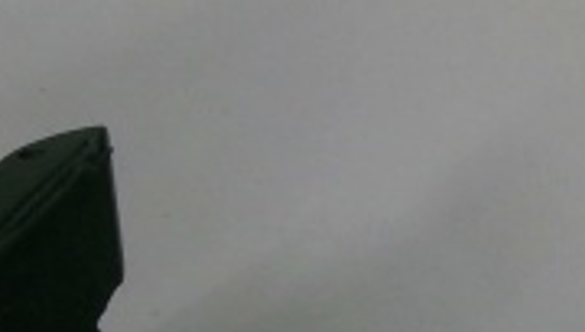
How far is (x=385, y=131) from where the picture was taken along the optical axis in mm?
157

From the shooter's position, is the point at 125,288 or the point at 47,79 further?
the point at 47,79

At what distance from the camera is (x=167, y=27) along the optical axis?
0.17m

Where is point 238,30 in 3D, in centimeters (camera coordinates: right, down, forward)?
(-1.3, -3.3, 17.0)

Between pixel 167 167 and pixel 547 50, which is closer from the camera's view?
pixel 167 167

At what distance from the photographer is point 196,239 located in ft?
0.47

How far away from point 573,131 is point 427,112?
35 millimetres

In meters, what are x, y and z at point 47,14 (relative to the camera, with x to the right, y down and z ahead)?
(-0.058, -0.036, 0.171)

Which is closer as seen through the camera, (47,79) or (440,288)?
(440,288)

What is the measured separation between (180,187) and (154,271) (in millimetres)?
19

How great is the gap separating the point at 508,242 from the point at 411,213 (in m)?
0.02

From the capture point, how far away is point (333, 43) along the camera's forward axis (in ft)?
0.56

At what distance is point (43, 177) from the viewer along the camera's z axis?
0.08 meters

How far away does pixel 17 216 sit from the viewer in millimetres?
75

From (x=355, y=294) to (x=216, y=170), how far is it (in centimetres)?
3.9

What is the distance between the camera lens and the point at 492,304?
137 mm

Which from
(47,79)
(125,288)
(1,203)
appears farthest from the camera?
(47,79)

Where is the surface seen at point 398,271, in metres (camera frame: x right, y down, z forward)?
(0.021, 0.021, 0.140)

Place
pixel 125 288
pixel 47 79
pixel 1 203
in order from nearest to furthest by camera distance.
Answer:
pixel 1 203, pixel 125 288, pixel 47 79

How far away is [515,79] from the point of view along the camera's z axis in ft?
0.54

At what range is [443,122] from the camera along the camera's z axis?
0.521 ft

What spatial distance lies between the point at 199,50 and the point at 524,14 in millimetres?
84
